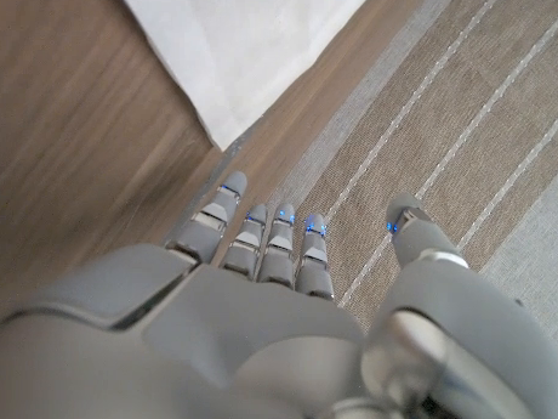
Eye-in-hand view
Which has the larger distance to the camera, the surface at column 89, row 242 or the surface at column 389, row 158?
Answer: The surface at column 389, row 158.
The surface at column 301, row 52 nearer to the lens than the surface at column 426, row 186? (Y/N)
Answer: Y.
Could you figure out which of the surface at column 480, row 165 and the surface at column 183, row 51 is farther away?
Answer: The surface at column 480, row 165.
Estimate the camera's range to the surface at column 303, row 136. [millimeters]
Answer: 413 millimeters.
